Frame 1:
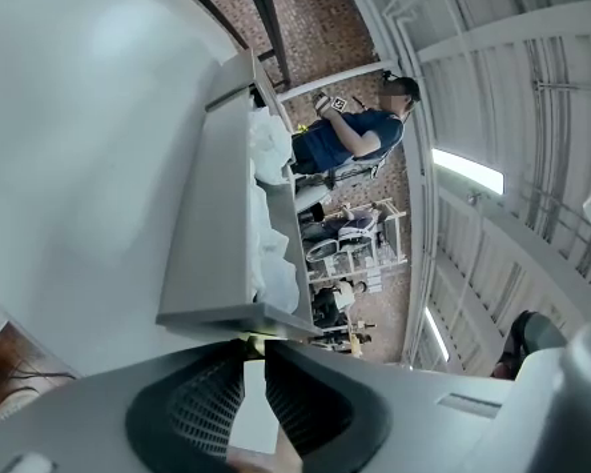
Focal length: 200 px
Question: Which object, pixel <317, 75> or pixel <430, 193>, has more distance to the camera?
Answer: Pixel <430, 193>.

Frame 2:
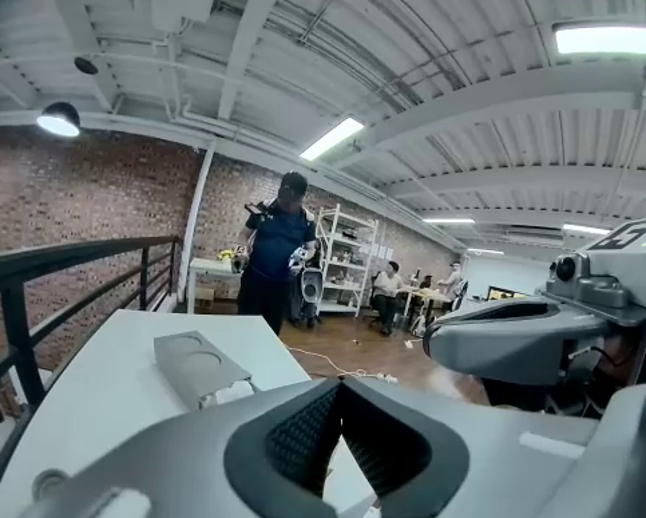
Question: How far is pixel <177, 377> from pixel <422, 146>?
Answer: About 3.39 meters.

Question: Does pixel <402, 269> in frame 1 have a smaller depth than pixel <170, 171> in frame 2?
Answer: No.

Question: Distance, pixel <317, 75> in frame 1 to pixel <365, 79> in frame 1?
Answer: About 0.69 meters.

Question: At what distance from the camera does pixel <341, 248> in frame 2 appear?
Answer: About 3.81 meters.

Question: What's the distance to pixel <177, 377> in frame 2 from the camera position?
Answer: About 0.31 meters.

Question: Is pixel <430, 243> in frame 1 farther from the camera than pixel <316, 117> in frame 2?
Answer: Yes.

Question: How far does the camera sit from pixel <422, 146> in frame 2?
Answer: About 2.56 meters.

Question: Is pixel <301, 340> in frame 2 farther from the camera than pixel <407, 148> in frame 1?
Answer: No.

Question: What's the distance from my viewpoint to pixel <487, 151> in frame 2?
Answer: About 2.10 meters.

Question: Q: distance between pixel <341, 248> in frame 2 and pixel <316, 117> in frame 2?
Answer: About 2.22 meters.

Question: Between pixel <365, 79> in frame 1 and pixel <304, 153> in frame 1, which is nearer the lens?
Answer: Pixel <304, 153> in frame 1.

